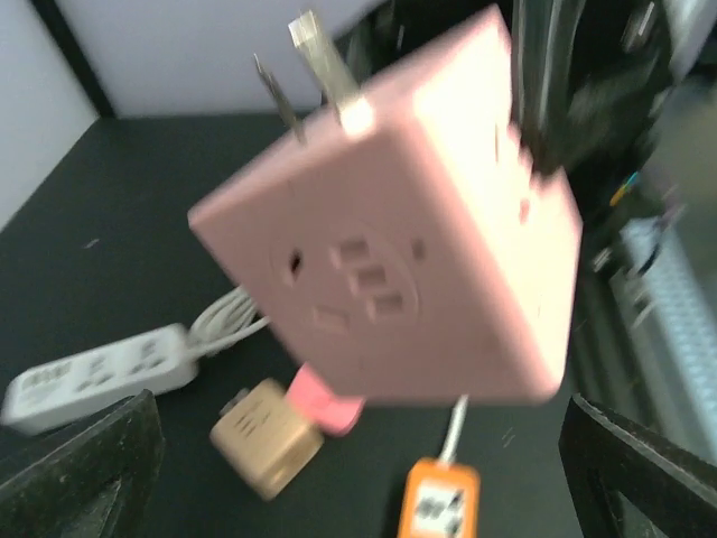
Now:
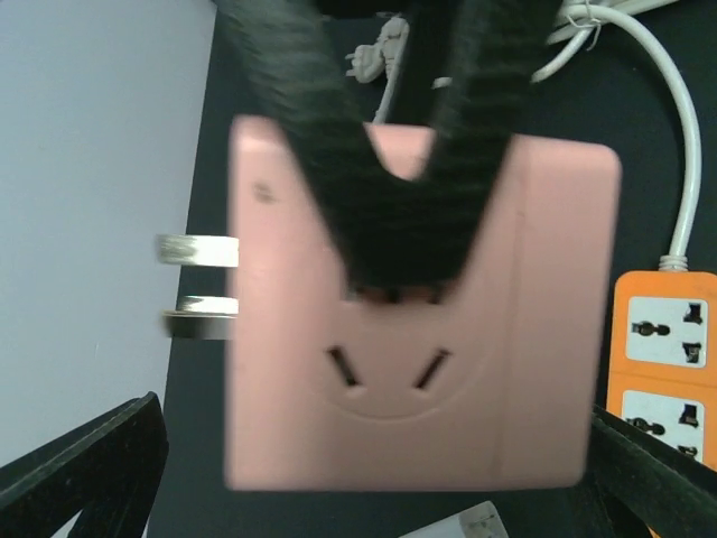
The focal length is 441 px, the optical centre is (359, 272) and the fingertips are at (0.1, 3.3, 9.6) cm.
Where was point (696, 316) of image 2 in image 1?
[461, 498]
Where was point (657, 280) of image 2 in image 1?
[440, 467]
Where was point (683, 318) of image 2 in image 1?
[453, 499]
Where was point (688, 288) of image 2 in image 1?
[458, 476]
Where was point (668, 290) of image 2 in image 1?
[446, 476]
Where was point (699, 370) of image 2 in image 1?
out of view
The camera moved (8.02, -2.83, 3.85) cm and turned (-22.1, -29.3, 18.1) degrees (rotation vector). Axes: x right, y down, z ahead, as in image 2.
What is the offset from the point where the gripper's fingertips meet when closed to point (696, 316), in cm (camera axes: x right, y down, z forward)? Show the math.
In image 1: (461, 498)
Lens distortion: small
With the camera's turn undone = (461, 498) rotated by (22.1, 29.3, -18.1) degrees = (787, 259)
Shift in x = 787 - 696 = 91 px
Pixels from centre = 787 - 359 = 428 px
Depth = (focal length × move right - pixels from centre × move ahead) / shift = (441 × 8.02 - 428 × 3.85) / 91 = (3536.82 - 1647.8) / 91 = 1889.02 / 91 = 20.8 cm
Right of the camera ≈ 16.1 cm
Down from the camera ≈ 2.1 cm
From the fingertips = (right, down, depth) - fingertips = (16.1, 2.1, 20.8) - (0.1, 3.3, 9.6) = (16.0, -1.2, 11.2) cm
Between the fingers? no
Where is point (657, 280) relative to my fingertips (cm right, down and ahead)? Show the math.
In image 1: (440, 467)
Lens distortion: small
With the camera's turn undone = (440, 467) rotated by (22.1, 29.3, -18.1) degrees = (749, 231)
Shift in x = 749 - 657 = 92 px
Pixels from centre = 749 - 359 = 390 px
Depth = (focal length × move right - pixels from centre × move ahead) / shift = (441 × 8.02 - 390 × 3.85) / 92 = (3536.82 - 1501.5) / 92 = 2035.32 / 92 = 22.1 cm
Right of the camera ≈ 15.1 cm
Down from the camera ≈ 0.4 cm
From the fingertips = (right, down, depth) - fingertips = (15.1, 0.4, 22.1) - (0.1, 3.3, 9.6) = (15.0, -2.9, 12.5) cm
Between the fingers? no
